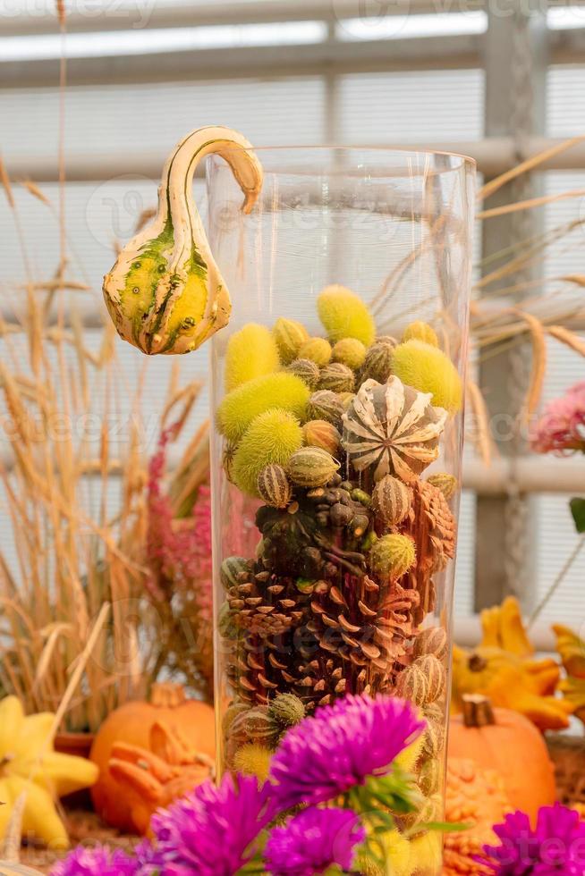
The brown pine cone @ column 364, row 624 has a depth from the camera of 96.9 cm.
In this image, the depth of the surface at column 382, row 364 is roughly 98.4 cm.
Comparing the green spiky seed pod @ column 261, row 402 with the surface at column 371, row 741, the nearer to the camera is the surface at column 371, row 741.
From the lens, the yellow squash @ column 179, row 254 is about 94.9 cm away.
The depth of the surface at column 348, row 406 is 96.5 cm.
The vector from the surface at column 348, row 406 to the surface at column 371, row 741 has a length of 25.6 cm.
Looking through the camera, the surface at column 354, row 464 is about 96.0 cm away.
